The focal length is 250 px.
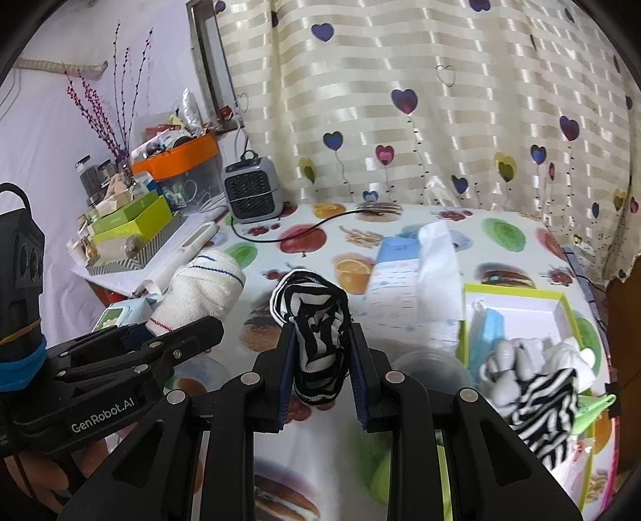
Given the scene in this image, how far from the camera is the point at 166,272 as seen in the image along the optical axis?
1.242 ft

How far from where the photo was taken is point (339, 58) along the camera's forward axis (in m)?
0.39

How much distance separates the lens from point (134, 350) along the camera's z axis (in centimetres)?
12.8

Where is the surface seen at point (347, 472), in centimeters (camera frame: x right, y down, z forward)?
(2.3, 16.7, 15.0)

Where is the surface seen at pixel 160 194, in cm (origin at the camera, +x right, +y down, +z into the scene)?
(-48.1, -22.8, 61.6)

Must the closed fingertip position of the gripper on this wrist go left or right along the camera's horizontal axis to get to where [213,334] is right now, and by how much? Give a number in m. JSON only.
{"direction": "left", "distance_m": 0.064}

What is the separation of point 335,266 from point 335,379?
258 mm

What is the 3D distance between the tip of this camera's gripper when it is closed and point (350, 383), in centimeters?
11.8

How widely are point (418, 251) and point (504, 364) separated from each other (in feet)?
0.47

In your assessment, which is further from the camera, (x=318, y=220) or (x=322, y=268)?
(x=318, y=220)

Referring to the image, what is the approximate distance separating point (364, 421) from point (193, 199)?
2.506 feet

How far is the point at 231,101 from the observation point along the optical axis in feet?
2.10

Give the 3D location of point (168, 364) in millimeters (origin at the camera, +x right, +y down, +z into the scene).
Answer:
(-73, 46, 97)

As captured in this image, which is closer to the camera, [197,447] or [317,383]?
[197,447]

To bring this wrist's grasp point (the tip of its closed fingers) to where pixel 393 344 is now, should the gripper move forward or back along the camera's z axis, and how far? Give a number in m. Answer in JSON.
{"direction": "forward", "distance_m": 0.054}

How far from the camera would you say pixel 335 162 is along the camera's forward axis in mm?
543

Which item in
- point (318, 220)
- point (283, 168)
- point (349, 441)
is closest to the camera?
point (349, 441)

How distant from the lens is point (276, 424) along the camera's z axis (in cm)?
6.5

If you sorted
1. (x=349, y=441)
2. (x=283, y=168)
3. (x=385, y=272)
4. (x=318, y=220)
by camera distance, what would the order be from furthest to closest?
(x=283, y=168) → (x=318, y=220) → (x=385, y=272) → (x=349, y=441)

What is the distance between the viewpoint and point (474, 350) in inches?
7.14

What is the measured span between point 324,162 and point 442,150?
0.28m

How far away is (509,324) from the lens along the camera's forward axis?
0.707 feet

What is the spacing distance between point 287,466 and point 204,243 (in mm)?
449

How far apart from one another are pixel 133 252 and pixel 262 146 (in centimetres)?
40.4

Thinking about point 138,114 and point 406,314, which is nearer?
point 406,314

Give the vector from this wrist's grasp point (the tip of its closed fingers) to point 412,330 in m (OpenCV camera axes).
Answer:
(0.072, 0.011, 0.049)

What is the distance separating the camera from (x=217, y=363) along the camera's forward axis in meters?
0.26
